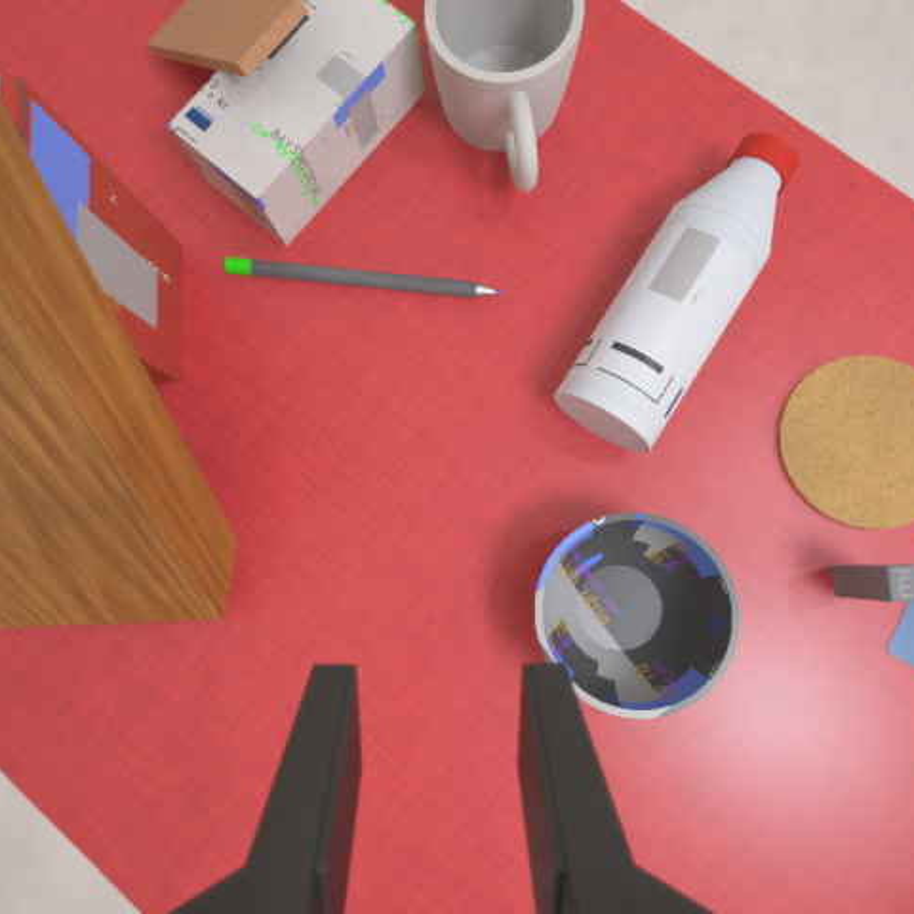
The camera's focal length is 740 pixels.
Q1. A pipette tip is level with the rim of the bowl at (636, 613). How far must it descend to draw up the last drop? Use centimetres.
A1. 4.2

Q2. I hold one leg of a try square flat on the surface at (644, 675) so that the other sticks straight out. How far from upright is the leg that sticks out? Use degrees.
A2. 52

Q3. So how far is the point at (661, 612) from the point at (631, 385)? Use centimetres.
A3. 11.4

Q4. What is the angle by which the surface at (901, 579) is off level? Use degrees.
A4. 1

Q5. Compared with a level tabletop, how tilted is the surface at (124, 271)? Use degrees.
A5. 90

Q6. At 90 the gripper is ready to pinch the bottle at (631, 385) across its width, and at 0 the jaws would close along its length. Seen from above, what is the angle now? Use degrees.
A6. 57

